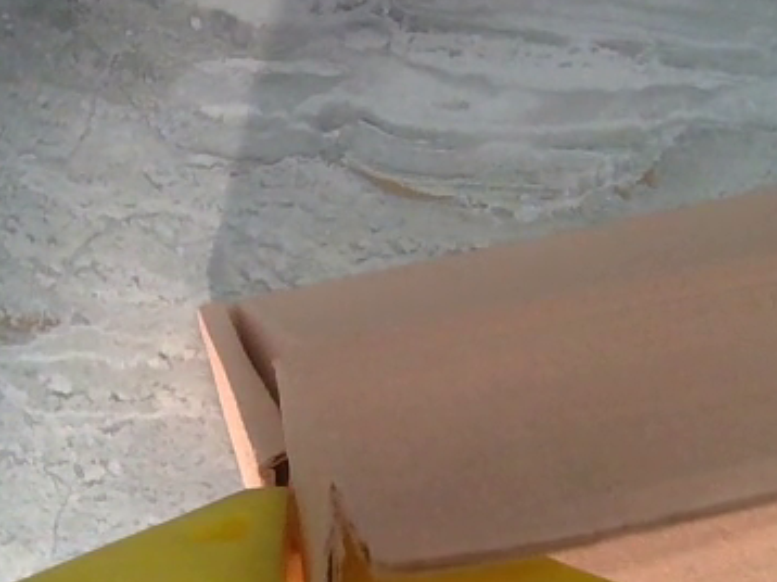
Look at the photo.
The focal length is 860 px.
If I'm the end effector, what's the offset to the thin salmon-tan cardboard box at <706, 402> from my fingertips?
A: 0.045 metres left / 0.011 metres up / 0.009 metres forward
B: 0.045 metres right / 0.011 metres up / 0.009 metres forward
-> B
